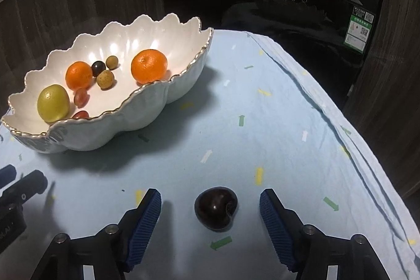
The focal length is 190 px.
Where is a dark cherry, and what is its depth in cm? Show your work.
Position in the image: (216, 211)
Edges: (195, 200), (234, 214)
Size in pixels = sqrt((234 - 195)^2 + (214 - 200)^2) = 41 px
True size ≈ 2.6 cm
Distance = focal length * true size / size in pixels = 190 * 2.6 / 41 = 12.0 cm
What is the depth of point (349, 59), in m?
0.274
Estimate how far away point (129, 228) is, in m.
0.071
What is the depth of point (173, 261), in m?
0.105
